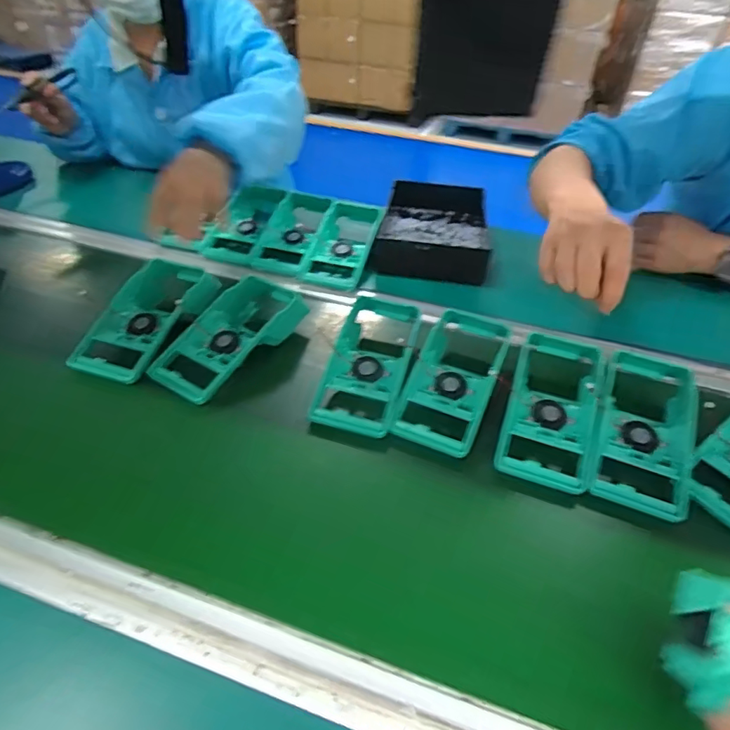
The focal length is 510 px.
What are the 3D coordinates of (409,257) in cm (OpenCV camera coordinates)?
(6.3, -15.2, 72.0)

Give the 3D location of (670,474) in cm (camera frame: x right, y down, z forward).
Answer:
(27.6, 9.9, 46.1)

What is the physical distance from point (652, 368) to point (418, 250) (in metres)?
0.332

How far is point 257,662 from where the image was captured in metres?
0.329

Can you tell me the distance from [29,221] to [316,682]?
3.146 feet

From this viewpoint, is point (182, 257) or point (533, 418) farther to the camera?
point (182, 257)

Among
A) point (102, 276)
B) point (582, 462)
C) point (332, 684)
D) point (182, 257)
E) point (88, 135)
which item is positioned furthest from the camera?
point (88, 135)

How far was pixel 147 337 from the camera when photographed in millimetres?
575

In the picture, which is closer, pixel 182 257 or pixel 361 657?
pixel 361 657

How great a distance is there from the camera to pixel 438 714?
317 millimetres

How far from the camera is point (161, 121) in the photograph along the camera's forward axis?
90.4 centimetres

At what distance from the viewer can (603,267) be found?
1.594 feet

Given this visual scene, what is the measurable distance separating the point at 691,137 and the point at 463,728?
72.8 cm

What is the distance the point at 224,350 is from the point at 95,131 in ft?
2.176

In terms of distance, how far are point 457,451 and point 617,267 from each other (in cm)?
23.1

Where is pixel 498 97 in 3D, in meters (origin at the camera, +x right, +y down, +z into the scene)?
(0.032, -0.064, 0.122)

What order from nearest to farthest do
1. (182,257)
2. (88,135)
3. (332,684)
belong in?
(332,684) → (182,257) → (88,135)

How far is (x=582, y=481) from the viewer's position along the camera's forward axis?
1.476 ft

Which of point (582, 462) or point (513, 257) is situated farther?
point (513, 257)

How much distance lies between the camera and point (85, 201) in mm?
990

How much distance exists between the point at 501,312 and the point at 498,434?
31.2 cm

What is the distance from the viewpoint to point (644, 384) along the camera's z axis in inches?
21.88

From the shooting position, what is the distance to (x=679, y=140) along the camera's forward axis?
0.670 meters
